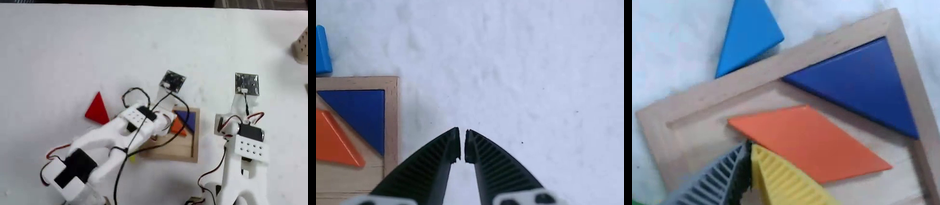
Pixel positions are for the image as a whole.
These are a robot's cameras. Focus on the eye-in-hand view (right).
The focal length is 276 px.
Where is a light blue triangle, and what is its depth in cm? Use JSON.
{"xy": [748, 24], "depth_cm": 11.5}
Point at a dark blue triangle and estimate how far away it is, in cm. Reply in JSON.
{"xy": [859, 83], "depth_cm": 12.0}
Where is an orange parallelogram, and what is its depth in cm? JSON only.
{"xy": [810, 140], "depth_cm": 11.9}
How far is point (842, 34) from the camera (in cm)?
12.0
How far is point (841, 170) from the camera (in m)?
0.12
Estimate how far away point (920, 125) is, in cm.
12.3
